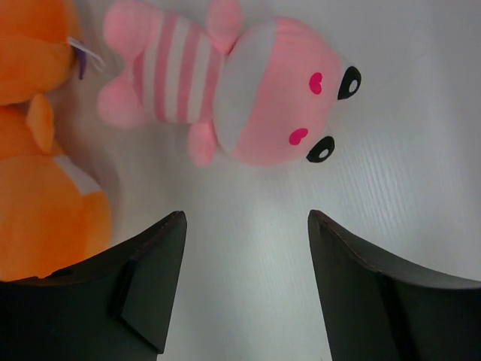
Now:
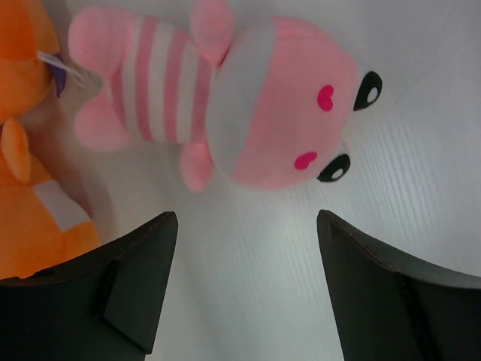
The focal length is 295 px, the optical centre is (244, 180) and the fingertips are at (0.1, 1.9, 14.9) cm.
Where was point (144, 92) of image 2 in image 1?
[162, 75]
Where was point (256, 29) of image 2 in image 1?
[263, 25]
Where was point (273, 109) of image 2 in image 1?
[274, 90]
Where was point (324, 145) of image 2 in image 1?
[313, 124]
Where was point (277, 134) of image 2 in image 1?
[276, 111]
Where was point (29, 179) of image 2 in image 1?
[51, 150]
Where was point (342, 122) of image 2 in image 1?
[328, 106]
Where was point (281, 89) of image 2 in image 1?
[281, 74]
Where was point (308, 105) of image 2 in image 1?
[301, 88]
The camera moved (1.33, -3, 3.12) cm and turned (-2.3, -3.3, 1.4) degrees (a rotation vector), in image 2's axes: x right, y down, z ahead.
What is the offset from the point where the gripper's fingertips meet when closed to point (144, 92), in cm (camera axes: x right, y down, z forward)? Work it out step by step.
Match in image 1: (162, 75)
Lens distortion: small
With the camera's turn undone = (162, 75) rotated by (2.3, 3.3, -1.4) degrees = (176, 65)
Disparity in x = 176 - 144 = 32 px
Pixels from centre = 176 - 244 = -68 px
Depth = (focal length × move right - pixels from centre × move ahead) / disparity = (295 × 1.33 - (-68) × 3.12) / 32 = (392.35 - (-212.16)) / 32 = 604.51 / 32 = 18.9 cm
Right of the camera = (x - centre x) × depth / focal length = (144 - 244) × 18.9 / 295 = -6.4 cm
Down from the camera = (y - centre y) × depth / focal length = (92 - 180) × 18.9 / 295 = -5.6 cm
From the fingertips = (right, down, depth) - fingertips = (-6.4, -5.6, 18.9) - (0.1, 1.9, 14.9) = (-6.5, -7.5, 4.0) cm
Would closing now pinch that exact spot? no
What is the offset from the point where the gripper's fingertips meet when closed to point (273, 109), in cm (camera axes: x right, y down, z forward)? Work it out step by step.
Match in image 1: (274, 90)
Lens distortion: small
With the camera's turn undone = (274, 90) rotated by (2.3, 3.3, -1.4) degrees = (289, 75)
Disparity in y = 75 - 109 = -34 px
Pixels from centre = 75 - 180 = -105 px
Depth = (focal length × move down - pixels from centre × move ahead) / disparity = (295 × (-3) - (-105) × 3.12) / (-34) = (-885 - (-327.6)) / (-34) = -557.4 / (-34) = 16.4 cm
Right of the camera = (x - centre x) × depth / focal length = (273 - 244) × 16.4 / 295 = 1.6 cm
Down from the camera = (y - centre y) × depth / focal length = (109 - 180) × 16.4 / 295 = -3.9 cm
From the fingertips = (right, down, depth) - fingertips = (1.6, -3.9, 16.4) - (0.1, 1.9, 14.9) = (1.5, -5.8, 1.5) cm
Would closing now pinch that exact spot? no
